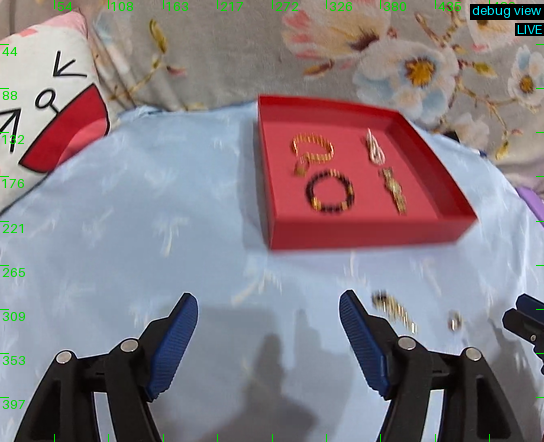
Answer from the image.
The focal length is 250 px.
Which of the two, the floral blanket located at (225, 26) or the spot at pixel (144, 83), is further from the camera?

The spot at pixel (144, 83)

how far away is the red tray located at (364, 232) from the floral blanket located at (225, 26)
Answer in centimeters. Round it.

38 centimetres

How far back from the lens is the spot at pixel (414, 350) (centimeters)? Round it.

6 centimetres

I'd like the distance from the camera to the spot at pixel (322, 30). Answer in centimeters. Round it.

32 centimetres

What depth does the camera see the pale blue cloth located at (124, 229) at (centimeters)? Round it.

22 centimetres

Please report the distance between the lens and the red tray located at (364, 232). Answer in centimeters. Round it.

21 centimetres

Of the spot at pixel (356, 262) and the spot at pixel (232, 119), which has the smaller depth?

The spot at pixel (356, 262)

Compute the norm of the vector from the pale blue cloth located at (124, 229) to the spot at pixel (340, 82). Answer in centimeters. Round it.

42 centimetres

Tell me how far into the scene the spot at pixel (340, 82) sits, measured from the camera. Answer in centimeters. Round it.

40 centimetres

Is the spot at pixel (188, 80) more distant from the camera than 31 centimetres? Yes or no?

Yes

